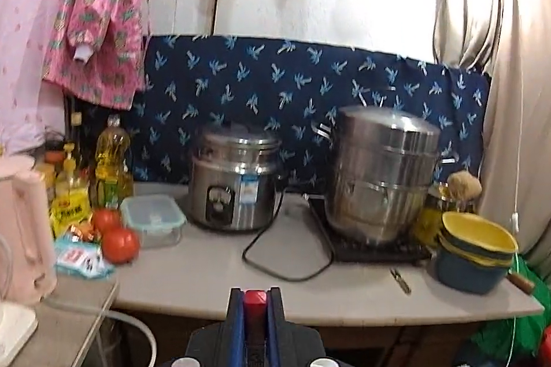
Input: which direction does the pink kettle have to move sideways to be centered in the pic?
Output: Right
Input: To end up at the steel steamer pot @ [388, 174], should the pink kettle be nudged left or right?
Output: Right
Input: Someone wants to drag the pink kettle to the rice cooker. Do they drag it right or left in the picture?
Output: Right
